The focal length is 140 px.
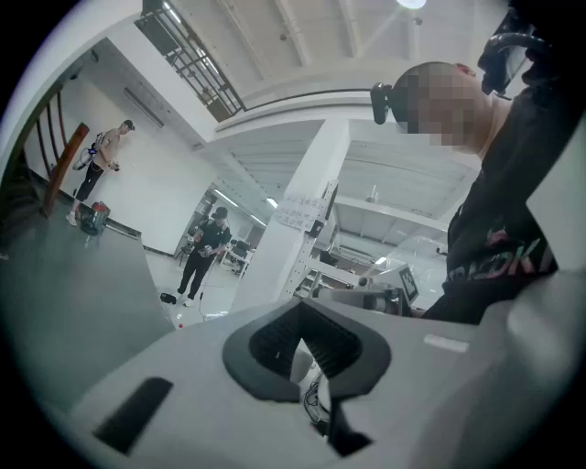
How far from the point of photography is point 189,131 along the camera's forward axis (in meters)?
1.882

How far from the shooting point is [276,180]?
120.52 inches

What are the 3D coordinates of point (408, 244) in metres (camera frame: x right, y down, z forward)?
(0.634, 0.064, 0.650)

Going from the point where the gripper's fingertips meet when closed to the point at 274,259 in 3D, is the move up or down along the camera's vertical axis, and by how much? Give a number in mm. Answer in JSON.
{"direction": "down", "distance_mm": 94}

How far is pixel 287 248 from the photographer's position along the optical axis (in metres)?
0.740

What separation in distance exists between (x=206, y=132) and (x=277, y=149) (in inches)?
59.07

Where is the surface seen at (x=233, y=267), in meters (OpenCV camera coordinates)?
(-2.343, 1.283, 4.835)

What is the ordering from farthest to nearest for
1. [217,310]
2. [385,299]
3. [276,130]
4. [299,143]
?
[217,310]
[299,143]
[276,130]
[385,299]

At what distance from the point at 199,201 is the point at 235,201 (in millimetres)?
1627

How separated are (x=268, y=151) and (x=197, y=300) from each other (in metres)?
2.936

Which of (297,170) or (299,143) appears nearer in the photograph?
(297,170)

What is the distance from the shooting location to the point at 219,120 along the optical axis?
2209 millimetres

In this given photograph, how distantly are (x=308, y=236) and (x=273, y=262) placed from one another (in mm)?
247

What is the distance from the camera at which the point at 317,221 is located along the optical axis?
771 millimetres

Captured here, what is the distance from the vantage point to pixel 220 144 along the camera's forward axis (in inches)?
82.04

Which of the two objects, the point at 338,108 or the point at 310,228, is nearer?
the point at 310,228

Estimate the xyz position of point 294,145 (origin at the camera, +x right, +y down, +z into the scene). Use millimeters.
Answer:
(-21, -1287, 1835)

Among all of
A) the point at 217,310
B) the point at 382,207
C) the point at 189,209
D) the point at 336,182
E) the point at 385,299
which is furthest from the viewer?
the point at 189,209

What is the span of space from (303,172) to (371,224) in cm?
62.5

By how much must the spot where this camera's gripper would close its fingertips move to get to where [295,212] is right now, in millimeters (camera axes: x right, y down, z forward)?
(-11, -174, 684)

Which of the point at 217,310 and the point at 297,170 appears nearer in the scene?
the point at 297,170

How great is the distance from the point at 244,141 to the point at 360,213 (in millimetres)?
2016

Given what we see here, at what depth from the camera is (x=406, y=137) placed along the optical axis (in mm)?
835

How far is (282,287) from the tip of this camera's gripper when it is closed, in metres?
0.669

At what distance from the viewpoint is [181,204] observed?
299.5 cm

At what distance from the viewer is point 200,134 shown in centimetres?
193.1

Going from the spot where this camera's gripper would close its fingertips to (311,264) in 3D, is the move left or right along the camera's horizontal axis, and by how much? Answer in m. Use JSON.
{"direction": "right", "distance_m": 0.078}
